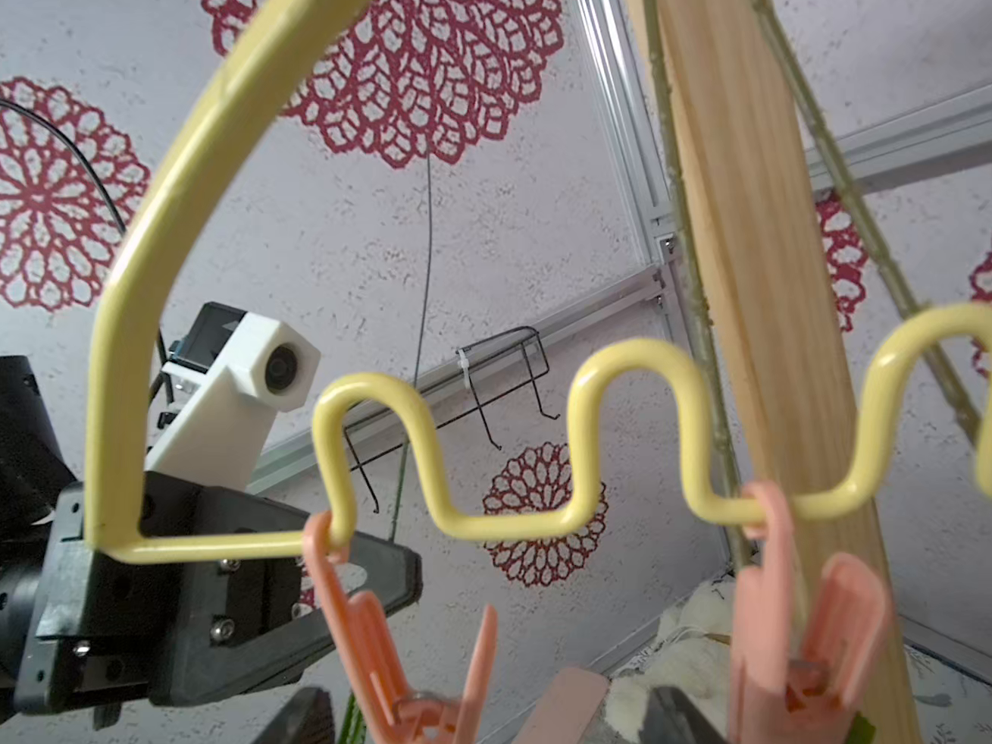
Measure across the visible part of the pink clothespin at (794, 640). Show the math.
True size ≈ 2.8 cm
Edge pixels: (732, 634), (878, 648)
Size in pixels = √((878 - 732)² + (648 - 634)²) = 147 px
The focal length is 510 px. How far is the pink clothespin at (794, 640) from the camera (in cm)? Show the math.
Distance = focal length · true size / size in pixels = 510 · 2.8 / 147 = 9.7 cm
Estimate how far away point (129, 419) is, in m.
0.09
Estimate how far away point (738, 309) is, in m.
0.21
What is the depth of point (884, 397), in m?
0.08
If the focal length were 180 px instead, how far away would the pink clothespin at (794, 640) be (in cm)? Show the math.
Distance = focal length · true size / size in pixels = 180 · 2.8 / 147 = 3.4 cm
